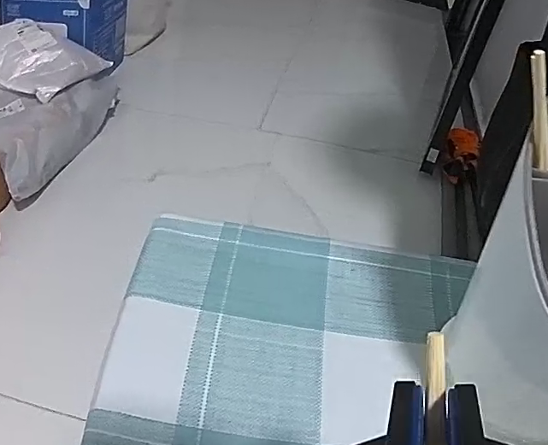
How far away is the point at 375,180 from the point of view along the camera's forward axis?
1157 mm

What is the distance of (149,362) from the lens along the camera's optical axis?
10.82 inches

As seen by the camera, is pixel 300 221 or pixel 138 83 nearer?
pixel 300 221

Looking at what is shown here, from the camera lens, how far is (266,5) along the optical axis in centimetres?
194.0

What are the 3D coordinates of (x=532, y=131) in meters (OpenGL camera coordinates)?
(0.103, 0.040, -0.195)

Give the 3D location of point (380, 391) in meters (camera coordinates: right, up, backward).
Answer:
(0.057, -0.093, -0.276)

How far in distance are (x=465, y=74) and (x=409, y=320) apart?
0.918 meters

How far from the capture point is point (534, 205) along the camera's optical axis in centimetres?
20.3

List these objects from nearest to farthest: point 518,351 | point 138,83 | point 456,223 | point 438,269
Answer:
point 518,351
point 438,269
point 456,223
point 138,83

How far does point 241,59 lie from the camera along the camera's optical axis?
60.68 inches

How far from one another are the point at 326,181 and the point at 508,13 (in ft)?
2.259

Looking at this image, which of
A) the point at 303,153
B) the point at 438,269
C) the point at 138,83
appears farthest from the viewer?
the point at 138,83

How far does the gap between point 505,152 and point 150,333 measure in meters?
0.496

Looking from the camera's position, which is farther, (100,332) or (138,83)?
(138,83)

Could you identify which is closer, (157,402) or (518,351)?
(518,351)

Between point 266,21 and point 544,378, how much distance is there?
5.889 ft

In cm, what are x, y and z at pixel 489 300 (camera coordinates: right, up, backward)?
(9.5, -3.5, -21.9)

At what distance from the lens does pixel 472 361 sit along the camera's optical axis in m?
0.235

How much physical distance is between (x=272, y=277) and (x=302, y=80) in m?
1.232

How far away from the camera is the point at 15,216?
94.4 centimetres

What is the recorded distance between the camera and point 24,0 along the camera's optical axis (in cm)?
110.3

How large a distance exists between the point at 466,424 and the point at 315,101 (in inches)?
53.40

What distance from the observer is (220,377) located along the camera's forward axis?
0.274 m
